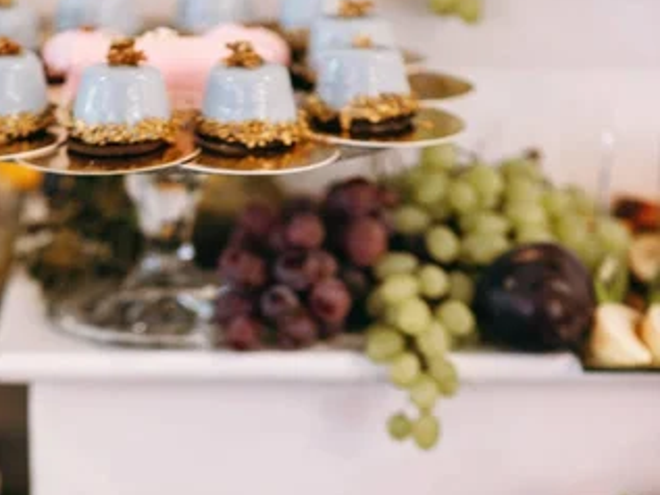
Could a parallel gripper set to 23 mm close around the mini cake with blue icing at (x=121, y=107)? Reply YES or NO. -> NO
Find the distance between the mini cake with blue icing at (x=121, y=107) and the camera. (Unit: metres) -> That's 1.439 m.
